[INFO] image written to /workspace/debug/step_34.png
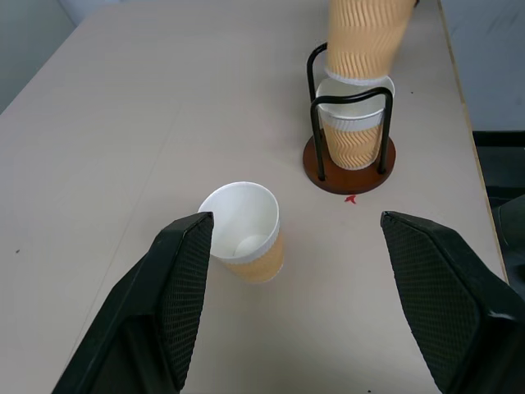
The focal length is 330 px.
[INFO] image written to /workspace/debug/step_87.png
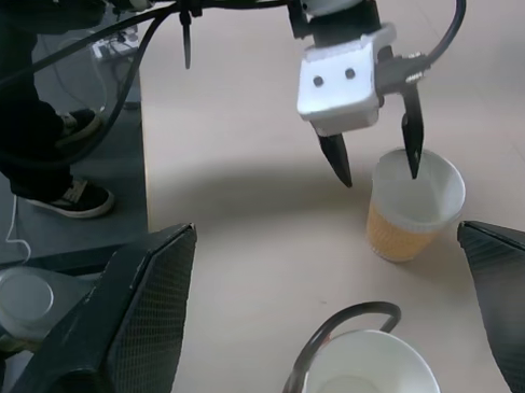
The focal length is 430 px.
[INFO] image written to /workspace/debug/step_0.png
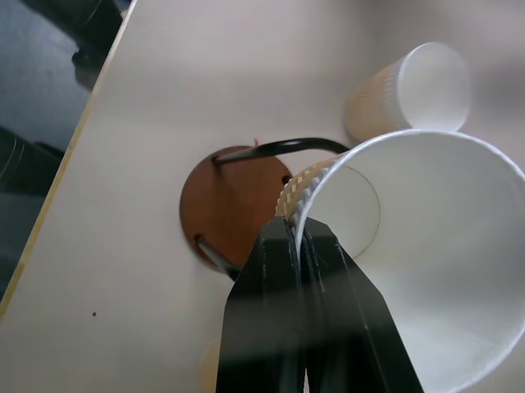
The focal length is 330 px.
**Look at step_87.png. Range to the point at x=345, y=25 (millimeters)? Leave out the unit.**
259

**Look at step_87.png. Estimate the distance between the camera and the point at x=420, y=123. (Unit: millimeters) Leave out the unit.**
304

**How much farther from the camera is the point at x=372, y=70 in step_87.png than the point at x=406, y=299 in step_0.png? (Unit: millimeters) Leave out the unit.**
108

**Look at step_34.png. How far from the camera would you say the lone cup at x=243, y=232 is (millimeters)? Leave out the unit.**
314

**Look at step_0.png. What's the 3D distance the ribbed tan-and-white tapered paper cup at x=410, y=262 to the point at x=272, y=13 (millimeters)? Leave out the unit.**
249

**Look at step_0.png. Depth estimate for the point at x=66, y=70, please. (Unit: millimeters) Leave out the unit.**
942

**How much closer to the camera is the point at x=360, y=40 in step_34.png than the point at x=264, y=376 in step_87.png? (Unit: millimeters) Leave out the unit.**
82

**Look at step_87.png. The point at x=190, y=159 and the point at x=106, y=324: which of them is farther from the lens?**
point at x=190, y=159

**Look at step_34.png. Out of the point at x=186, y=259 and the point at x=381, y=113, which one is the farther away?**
point at x=381, y=113

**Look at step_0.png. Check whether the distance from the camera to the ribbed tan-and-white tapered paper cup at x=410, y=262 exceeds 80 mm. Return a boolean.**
True

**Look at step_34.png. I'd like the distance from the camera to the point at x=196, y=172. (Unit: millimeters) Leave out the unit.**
407

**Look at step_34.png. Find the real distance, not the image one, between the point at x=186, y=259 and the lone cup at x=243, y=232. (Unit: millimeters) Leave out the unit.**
238

